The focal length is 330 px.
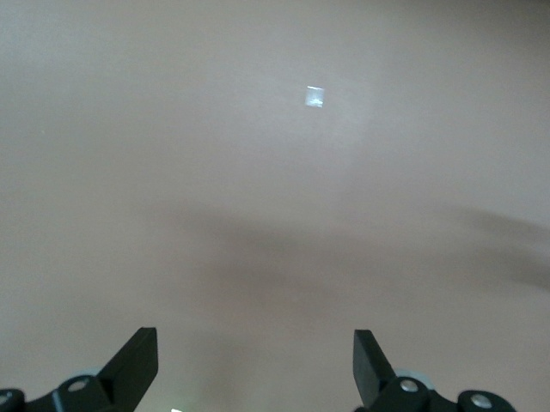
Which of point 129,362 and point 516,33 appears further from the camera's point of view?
point 516,33

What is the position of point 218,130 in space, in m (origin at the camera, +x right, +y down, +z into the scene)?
(-0.099, -0.133, 0.562)

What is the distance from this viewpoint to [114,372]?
11.4cm

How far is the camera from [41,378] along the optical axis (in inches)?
26.14

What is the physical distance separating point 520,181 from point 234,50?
1.685 feet

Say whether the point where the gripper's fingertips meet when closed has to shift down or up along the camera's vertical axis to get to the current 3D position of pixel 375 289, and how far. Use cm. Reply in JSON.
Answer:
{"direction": "down", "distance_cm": 7.9}

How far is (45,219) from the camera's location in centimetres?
60.8

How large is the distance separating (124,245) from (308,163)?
1.198 ft

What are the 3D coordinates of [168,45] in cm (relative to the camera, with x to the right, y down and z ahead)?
(-18.1, -27.0, 54.5)

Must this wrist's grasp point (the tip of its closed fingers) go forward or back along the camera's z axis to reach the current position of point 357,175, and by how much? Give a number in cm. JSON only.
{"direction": "forward", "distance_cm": 39.2}

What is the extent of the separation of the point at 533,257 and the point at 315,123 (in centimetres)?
43.1

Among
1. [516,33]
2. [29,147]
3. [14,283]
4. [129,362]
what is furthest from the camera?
[14,283]

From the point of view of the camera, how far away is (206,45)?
1.773 ft

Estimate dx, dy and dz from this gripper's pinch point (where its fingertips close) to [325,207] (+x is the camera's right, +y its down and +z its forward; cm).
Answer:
(9.1, -6.6, 40.5)

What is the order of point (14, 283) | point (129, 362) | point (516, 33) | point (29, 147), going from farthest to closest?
point (14, 283), point (29, 147), point (516, 33), point (129, 362)

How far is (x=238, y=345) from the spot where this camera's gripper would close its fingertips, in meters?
0.499

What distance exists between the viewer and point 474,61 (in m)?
0.515

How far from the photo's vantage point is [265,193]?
572mm

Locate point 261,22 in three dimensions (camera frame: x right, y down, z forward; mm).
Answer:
(-26, -299, 529)

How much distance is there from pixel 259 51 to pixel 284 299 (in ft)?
1.398

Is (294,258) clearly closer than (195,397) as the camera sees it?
Yes

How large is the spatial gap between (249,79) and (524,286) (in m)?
0.582

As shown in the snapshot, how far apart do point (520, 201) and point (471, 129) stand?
14.6 cm

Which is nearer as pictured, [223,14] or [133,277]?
[223,14]

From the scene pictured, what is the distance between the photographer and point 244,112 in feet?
1.816

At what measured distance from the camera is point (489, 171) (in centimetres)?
54.0

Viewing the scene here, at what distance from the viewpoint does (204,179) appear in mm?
576
